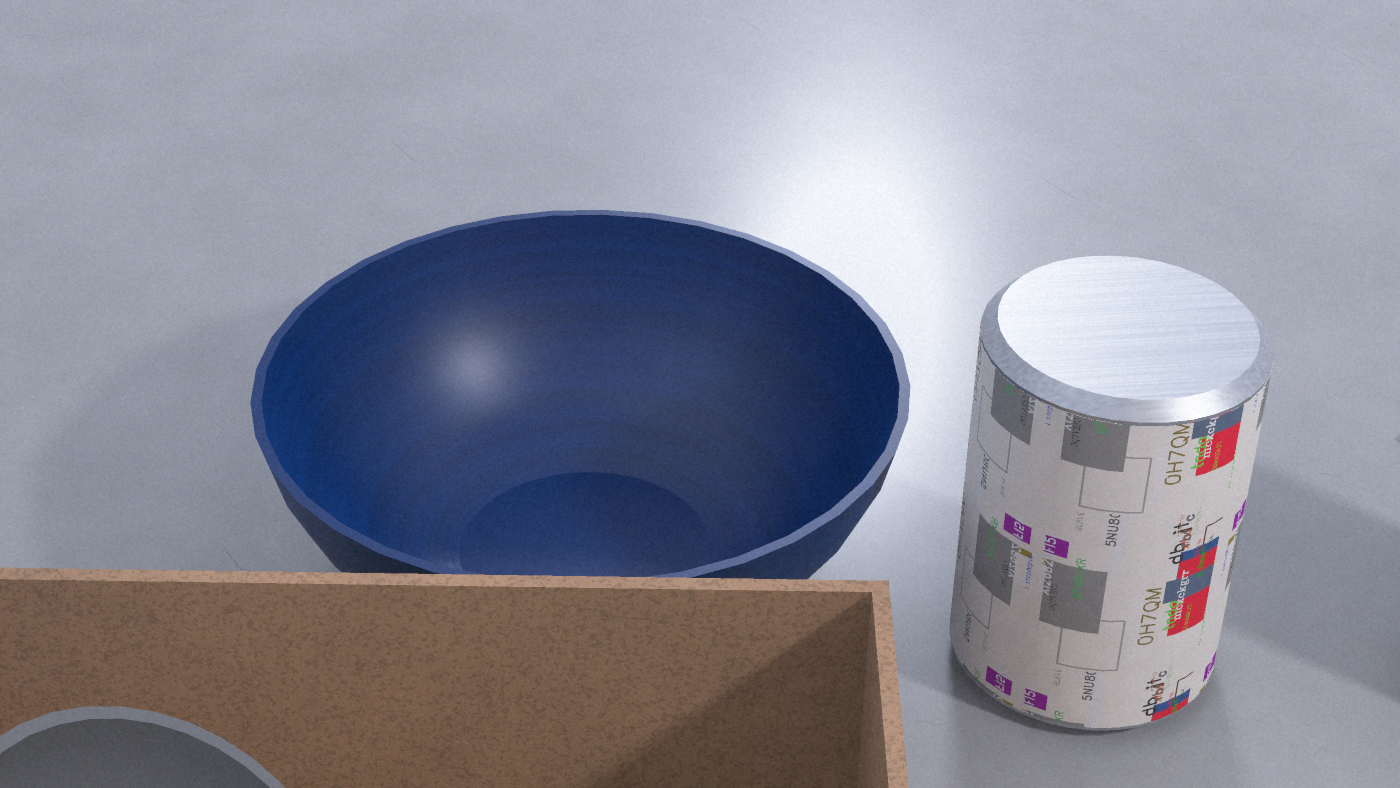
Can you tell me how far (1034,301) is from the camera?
0.58m

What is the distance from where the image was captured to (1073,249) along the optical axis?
812 mm

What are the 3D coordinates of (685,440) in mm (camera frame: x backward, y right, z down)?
(-697, -4, 14)

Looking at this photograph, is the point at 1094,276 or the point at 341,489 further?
the point at 341,489

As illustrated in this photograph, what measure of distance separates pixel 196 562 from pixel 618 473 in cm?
12.9

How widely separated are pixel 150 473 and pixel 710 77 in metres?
0.32

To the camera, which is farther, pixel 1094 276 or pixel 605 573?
pixel 605 573

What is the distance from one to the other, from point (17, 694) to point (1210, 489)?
11.88 inches

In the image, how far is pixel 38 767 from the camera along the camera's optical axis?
0.46m

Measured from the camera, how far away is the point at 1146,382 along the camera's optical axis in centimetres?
55.2

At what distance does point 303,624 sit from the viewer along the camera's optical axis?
547 millimetres

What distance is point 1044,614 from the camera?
58.6cm

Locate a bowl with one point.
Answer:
(582, 403)

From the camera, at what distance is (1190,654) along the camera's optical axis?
0.60 m

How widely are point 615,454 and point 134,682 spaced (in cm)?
18.8

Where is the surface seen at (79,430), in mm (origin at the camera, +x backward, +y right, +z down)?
(-714, -196, 12)

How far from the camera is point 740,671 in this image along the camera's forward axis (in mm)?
555

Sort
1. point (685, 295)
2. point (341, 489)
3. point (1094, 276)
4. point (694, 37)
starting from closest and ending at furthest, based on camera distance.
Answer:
point (1094, 276)
point (341, 489)
point (685, 295)
point (694, 37)
